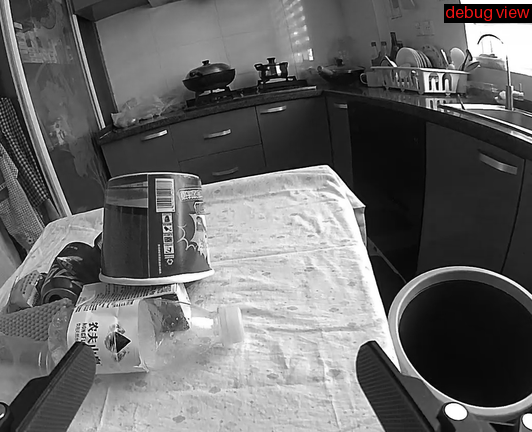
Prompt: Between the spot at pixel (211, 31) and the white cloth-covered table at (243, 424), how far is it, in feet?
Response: 7.1

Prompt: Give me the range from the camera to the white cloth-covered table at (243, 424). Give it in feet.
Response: 0.6

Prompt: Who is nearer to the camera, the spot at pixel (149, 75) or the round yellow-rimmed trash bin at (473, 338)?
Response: round yellow-rimmed trash bin at (473, 338)

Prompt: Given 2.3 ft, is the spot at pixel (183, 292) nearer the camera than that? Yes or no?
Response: yes

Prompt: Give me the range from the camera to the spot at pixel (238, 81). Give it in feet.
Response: 6.5

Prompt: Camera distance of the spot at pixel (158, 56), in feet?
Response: 6.0

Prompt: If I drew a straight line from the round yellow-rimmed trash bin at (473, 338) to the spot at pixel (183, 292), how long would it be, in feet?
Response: 1.3

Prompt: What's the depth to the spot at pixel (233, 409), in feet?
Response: 0.7

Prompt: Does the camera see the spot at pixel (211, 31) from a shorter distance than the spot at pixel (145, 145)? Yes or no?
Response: no

